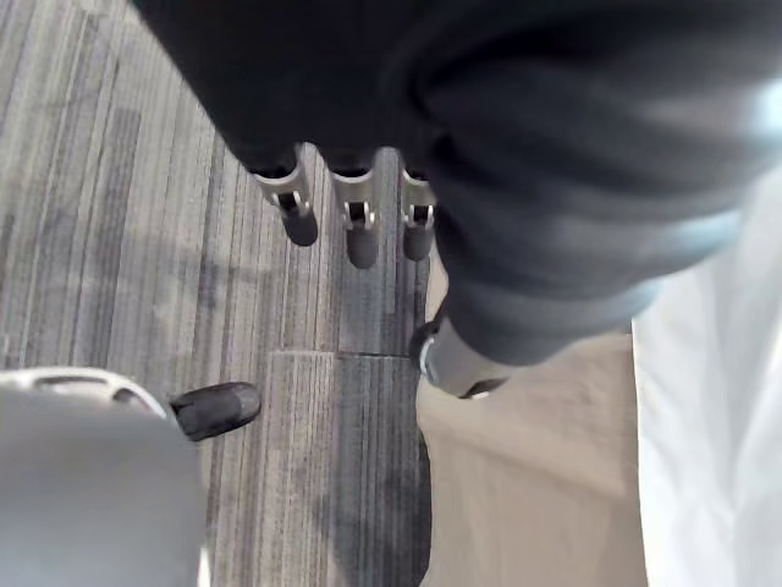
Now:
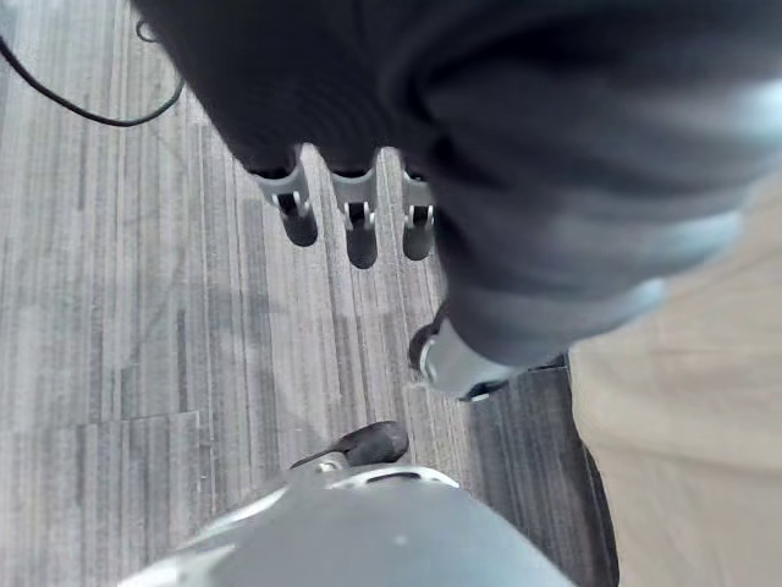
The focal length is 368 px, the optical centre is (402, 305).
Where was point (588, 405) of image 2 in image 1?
[433, 392]
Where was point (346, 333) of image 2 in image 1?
[214, 283]
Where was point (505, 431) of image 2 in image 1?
[369, 412]
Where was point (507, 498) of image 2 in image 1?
[357, 480]
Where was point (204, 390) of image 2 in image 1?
[22, 313]
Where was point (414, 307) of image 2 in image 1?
[300, 271]
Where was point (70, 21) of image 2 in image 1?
out of view
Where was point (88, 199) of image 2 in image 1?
out of view
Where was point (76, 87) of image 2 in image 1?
out of view
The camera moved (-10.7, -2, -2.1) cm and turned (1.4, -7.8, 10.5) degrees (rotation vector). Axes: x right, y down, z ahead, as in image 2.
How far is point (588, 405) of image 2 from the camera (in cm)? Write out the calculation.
In image 1: (433, 392)
Lens distortion: small
With the camera's turn undone = (433, 392) rotated by (-1.4, 7.8, -10.5) degrees = (501, 392)
Disparity in x = 501 - 588 = -87 px
Pixels from centre = 501 - 402 = 99 px
Depth = (focal length · move right - pixels from centre · move ahead) / disparity = (368 · (-10.7) - 99 · (-2.1)) / (-87) = (-3937.6 - (-207.9)) / (-87) = -3729.7 / (-87) = 42.9 cm
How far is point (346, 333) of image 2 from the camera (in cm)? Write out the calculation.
In image 1: (214, 283)
Lens distortion: small
With the camera's turn undone = (214, 283) rotated by (-1.4, 7.8, -10.5) degrees = (273, 321)
Disparity in x = 273 - 346 = -73 px
Pixels from centre = 273 - 402 = -129 px
Depth = (focal length · move right - pixels from centre · move ahead) / disparity = (368 · (-10.7) - (-129) · (-2.1)) / (-73) = (-3937.6 - 270.9) / (-73) = -4208.5 / (-73) = 57.7 cm
